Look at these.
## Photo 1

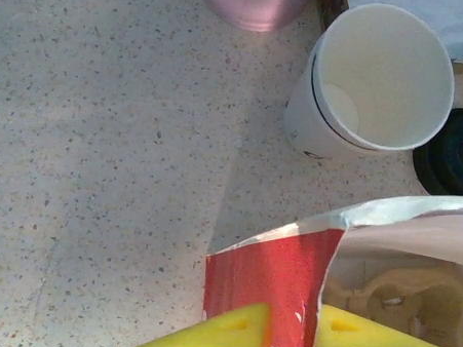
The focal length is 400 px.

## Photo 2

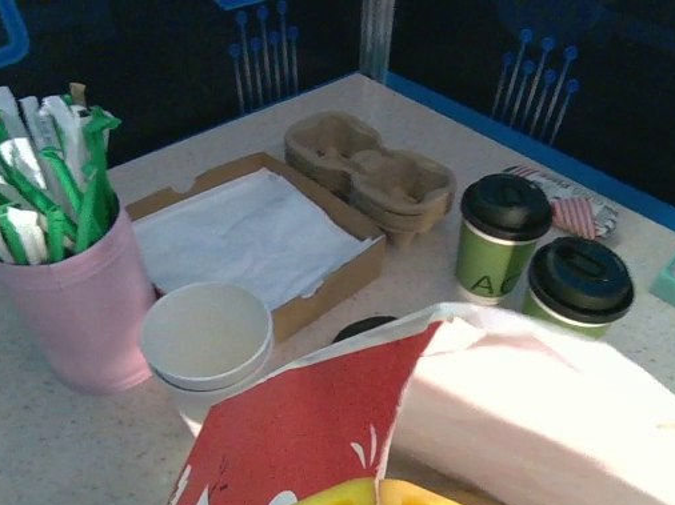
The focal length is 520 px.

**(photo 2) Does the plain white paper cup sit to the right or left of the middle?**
left

